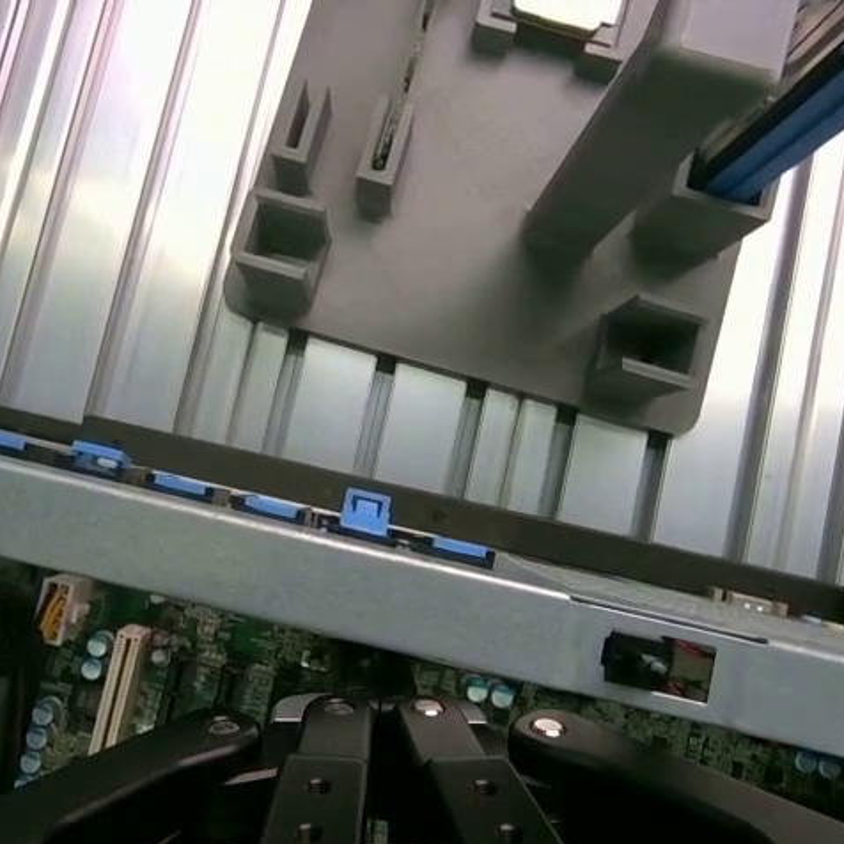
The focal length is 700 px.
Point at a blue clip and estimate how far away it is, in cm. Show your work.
Location: (366, 511)
Edges: (343, 507), (388, 517)
Size in the image = sqrt((388 - 343)**2 + (517 - 507)**2) = 46 px
True size ~ 1.0 cm
Distance = focal length * true size / size in the image = 700 * 1.0 / 46 = 15.2 cm
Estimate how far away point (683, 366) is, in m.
0.26
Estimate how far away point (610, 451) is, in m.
0.29
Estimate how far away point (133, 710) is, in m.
0.27
